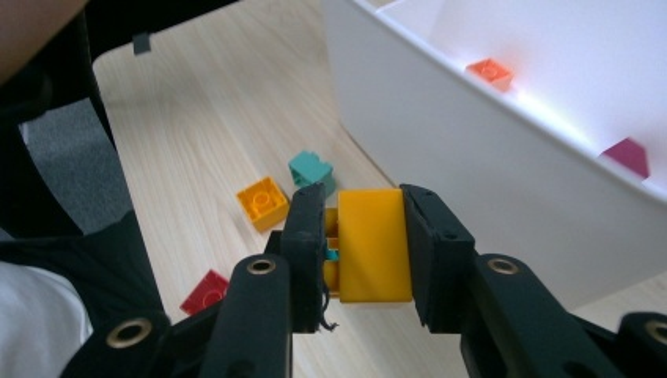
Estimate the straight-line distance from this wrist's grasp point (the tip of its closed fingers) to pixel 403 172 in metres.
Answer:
0.145

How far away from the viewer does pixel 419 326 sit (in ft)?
0.746

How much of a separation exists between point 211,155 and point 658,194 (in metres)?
0.315

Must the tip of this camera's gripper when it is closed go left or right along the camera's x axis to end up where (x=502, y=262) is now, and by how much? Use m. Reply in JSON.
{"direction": "right", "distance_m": 0.026}

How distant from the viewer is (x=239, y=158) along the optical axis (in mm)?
324

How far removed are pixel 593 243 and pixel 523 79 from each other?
0.766 feet

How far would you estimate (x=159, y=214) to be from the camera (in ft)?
0.971

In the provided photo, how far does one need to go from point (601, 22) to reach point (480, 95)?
0.629ft

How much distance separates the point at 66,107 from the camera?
1339 mm

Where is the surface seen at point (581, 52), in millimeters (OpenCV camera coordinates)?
(195, -106, 267)

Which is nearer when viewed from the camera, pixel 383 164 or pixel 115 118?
pixel 383 164

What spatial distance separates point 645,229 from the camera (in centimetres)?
11.2

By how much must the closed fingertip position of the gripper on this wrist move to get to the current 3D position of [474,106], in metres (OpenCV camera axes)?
(0.051, -0.041, 0.032)

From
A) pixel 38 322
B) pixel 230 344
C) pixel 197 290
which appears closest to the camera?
pixel 230 344

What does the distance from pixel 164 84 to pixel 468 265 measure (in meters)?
0.419

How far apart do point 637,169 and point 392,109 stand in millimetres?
190

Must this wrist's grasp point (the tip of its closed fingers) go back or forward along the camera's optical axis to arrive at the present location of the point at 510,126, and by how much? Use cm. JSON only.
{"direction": "forward", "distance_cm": 2.2}

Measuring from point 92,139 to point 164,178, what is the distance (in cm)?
117.5

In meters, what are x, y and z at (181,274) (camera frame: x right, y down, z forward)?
(-0.117, 0.067, 0.263)

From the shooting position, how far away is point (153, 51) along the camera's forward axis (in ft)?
1.437

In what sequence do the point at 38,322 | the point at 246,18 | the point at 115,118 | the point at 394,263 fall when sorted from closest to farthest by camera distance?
the point at 394,263 → the point at 38,322 → the point at 115,118 → the point at 246,18

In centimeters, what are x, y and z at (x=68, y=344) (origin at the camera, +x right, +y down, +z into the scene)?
(-20.8, 12.3, 26.7)

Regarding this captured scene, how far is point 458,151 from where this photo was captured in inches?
6.83

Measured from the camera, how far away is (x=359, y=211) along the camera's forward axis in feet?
0.321

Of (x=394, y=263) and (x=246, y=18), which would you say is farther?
(x=246, y=18)

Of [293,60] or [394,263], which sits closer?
[394,263]

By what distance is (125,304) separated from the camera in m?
0.313
